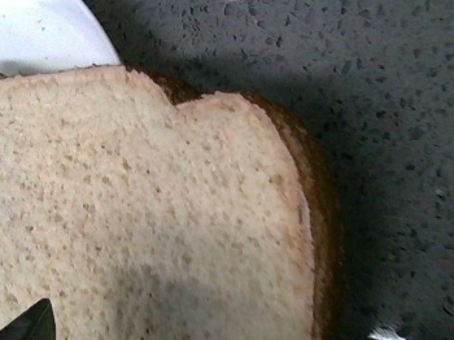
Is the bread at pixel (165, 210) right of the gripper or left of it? Left, as far as I can tell.
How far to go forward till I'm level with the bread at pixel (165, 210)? 1.7 centimetres from the fingertips.
